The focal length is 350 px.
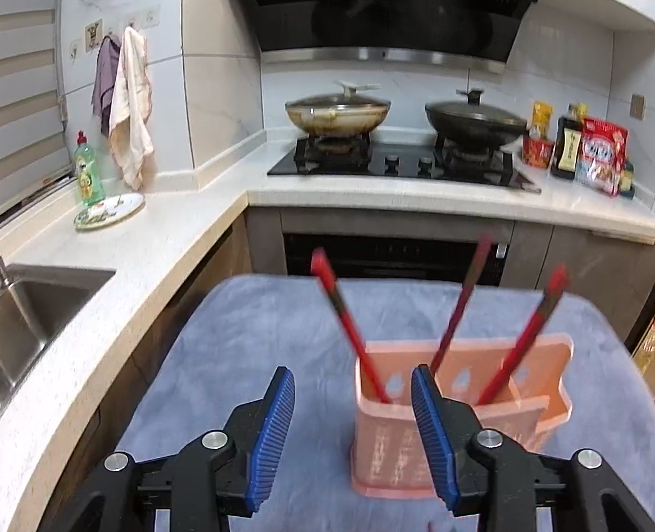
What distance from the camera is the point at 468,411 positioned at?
8.5 cm

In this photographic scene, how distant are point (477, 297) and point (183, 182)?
2.330ft

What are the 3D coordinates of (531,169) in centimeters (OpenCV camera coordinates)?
(67.8, -33.5, 99.3)

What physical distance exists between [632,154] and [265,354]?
135.2 cm

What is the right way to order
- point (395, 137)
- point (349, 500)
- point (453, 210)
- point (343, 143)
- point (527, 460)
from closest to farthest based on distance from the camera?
1. point (527, 460)
2. point (349, 500)
3. point (453, 210)
4. point (343, 143)
5. point (395, 137)

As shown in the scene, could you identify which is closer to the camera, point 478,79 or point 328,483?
point 328,483

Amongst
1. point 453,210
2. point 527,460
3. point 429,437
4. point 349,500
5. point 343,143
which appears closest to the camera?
point 527,460

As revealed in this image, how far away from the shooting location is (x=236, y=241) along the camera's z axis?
0.781 m

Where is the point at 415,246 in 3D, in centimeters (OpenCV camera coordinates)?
(21.4, -4.9, 82.4)

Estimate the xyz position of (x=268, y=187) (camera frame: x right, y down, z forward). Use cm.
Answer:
(-14.0, -18.5, 79.7)

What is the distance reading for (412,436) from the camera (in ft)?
0.713

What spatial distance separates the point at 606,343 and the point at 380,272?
57.1 cm

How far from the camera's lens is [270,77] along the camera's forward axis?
1.144 meters

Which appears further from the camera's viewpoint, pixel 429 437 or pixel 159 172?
pixel 159 172

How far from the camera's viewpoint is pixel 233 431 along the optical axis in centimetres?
8.1

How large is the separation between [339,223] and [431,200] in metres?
0.222

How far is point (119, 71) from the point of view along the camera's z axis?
628mm

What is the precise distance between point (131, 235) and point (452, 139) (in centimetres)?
84.9

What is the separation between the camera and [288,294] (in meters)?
0.532

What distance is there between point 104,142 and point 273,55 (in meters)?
0.644

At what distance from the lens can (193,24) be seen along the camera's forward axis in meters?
0.647

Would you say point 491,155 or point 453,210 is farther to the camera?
point 491,155

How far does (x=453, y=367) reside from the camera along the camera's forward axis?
0.272m
